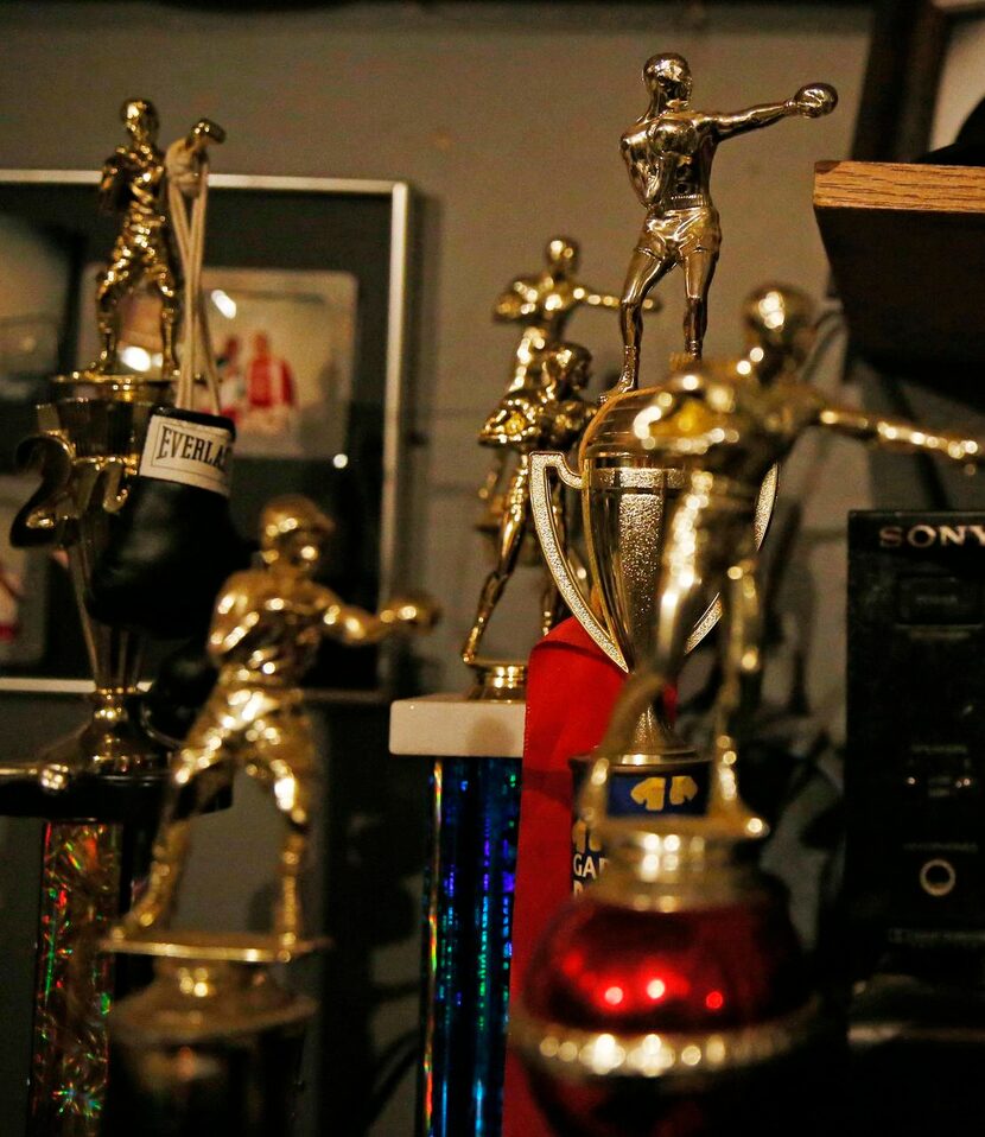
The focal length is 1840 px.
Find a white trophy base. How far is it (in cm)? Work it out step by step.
Location: (457, 728)
Edge pixels: (391, 724), (522, 730)
Apparent span = √((522 - 391)² + (730 - 724)²) = 131 px
Physical span ≈ 5.2 cm
Distance = focal length × physical span / apparent span = 1840 × 5.2 / 131 = 73.0 cm
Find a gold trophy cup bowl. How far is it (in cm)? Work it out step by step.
Location: (627, 570)
Edge pixels: (602, 410), (666, 805)
Apparent span = √((666 - 602)² + (805 - 410)²) = 400 px
Physical span ≈ 14.2 cm
Distance = focal length × physical span / apparent span = 1840 × 14.2 / 400 = 65.3 cm
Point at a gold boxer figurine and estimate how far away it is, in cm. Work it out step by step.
Location: (264, 700)
Edge pixels: (143, 935), (324, 515)
Apparent span = √((324 - 143)² + (935 - 515)²) = 457 px
Physical span ≈ 14.4 cm
Distance = focal length × physical span / apparent span = 1840 × 14.4 / 457 = 58.0 cm
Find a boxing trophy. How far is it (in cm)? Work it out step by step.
Location: (261, 735)
Edge pixels: (180, 1129), (309, 502)
Apparent span = √((309 - 180)² + (1129 - 502)²) = 640 px
Physical span ≈ 19.8 cm
Distance = focal length × physical span / apparent span = 1840 × 19.8 / 640 = 56.9 cm
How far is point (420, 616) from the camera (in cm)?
57.6
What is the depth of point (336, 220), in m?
0.887
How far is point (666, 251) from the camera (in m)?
0.688
